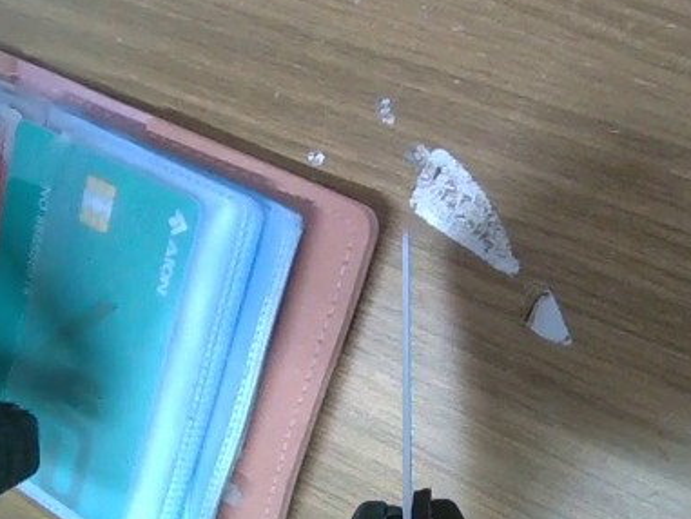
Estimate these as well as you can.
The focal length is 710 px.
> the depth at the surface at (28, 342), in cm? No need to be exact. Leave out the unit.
17
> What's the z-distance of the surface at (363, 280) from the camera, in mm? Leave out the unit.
147
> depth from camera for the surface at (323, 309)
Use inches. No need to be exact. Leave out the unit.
6
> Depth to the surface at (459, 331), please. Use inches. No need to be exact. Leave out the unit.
6
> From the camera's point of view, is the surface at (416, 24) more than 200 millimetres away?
no
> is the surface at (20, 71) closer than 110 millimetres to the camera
no
